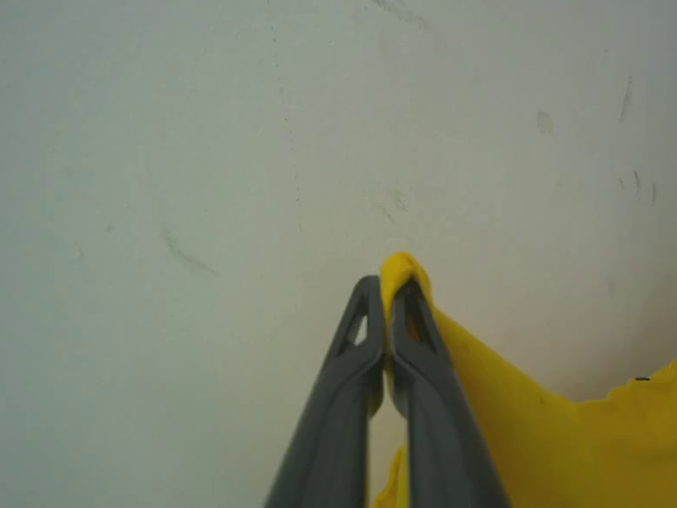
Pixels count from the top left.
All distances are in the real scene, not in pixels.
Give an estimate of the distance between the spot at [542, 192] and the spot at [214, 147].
17.2 cm.
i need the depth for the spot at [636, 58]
20.8 cm.
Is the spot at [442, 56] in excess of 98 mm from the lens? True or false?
True.
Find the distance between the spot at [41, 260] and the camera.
19.8 cm.
